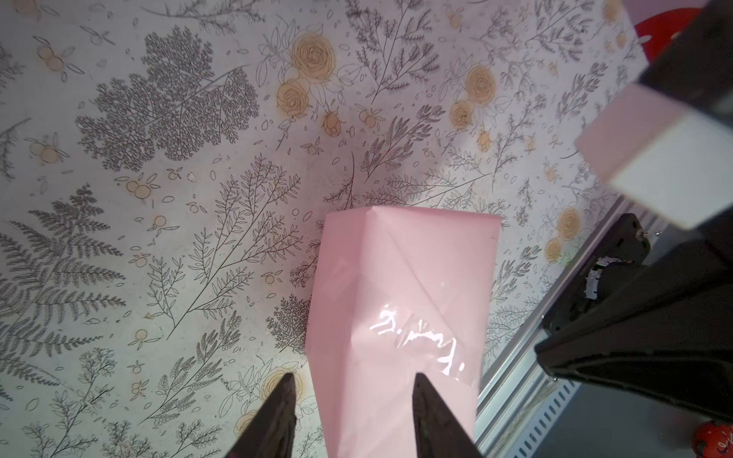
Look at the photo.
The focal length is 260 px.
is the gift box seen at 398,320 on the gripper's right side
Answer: yes
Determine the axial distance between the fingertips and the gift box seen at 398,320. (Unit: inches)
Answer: 1.4
